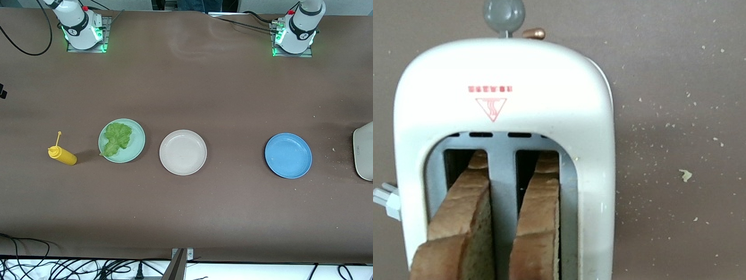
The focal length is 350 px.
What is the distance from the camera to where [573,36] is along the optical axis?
1.113 feet

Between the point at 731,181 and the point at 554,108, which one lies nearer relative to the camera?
the point at 554,108

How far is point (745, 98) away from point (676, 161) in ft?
0.30

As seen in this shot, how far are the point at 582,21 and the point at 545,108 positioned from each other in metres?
0.18

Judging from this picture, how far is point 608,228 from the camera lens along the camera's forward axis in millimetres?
209

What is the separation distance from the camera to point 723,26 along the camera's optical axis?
0.32 meters

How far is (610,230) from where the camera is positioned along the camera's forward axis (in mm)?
211

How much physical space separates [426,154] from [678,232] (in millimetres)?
276

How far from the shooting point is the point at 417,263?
153 millimetres

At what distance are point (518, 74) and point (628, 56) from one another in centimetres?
17.7

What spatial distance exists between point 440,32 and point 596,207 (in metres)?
0.25

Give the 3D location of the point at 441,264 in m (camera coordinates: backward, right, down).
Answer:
(-0.152, -0.050, 0.054)

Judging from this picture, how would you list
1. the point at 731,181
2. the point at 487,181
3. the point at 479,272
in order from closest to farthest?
the point at 479,272, the point at 487,181, the point at 731,181

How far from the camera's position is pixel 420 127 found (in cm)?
20.0

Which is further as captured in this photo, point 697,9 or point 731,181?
point 731,181

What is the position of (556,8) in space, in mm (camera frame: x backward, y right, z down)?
(-337, -1, -123)

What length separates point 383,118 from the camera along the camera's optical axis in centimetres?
37.2

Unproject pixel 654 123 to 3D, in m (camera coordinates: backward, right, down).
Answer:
(-0.346, 0.096, -0.017)

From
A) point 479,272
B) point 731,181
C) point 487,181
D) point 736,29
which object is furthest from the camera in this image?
point 731,181

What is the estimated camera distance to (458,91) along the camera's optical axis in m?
0.19

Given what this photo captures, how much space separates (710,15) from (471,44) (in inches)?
9.35

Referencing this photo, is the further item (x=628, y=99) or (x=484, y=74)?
(x=628, y=99)

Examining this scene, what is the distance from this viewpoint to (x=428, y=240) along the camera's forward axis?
0.16m
